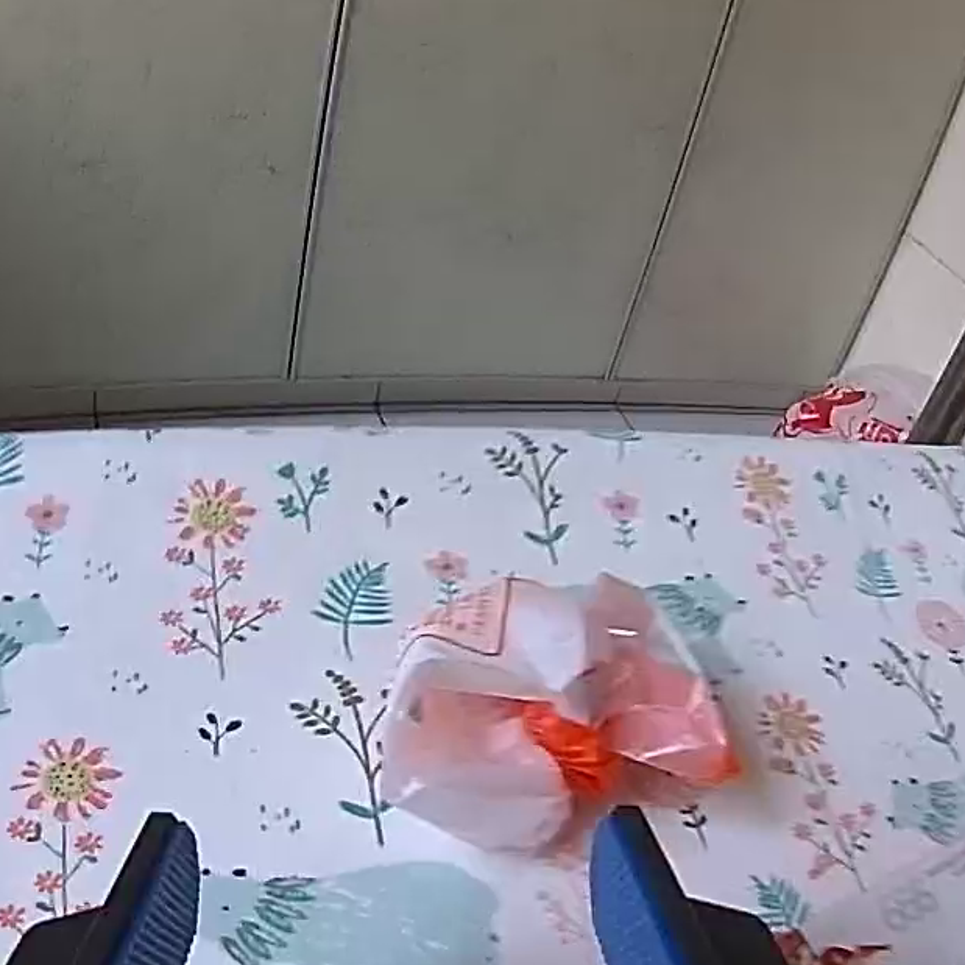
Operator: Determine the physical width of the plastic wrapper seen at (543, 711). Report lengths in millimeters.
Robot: around 68 millimeters
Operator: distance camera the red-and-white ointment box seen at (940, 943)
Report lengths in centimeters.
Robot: around 17.1 centimeters
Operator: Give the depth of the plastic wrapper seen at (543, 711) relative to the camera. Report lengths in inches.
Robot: around 7.6 inches
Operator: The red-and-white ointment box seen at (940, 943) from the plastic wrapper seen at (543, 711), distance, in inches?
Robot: around 4.0 inches
